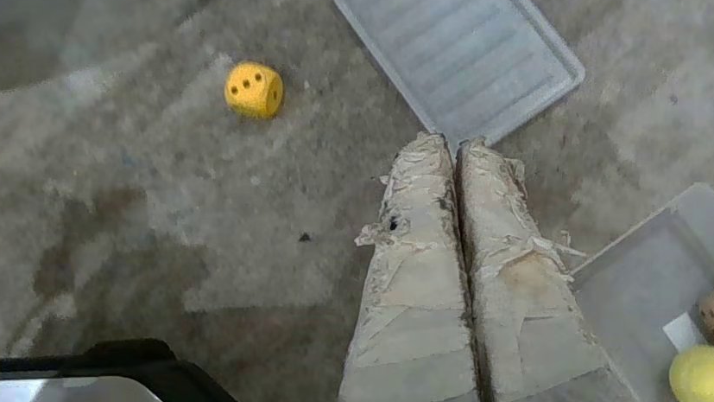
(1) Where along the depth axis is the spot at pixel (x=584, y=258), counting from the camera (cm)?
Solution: ~57 cm
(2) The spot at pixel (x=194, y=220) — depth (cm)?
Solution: ~66 cm
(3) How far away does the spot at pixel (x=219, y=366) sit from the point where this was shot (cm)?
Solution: ~63 cm
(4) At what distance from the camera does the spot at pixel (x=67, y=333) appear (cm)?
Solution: ~67 cm
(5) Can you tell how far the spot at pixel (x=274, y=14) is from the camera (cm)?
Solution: ~68 cm
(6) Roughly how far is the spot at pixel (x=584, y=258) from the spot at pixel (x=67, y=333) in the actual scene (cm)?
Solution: ~59 cm
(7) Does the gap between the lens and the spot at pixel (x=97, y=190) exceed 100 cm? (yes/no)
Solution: No
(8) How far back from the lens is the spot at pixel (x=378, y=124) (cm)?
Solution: ~64 cm
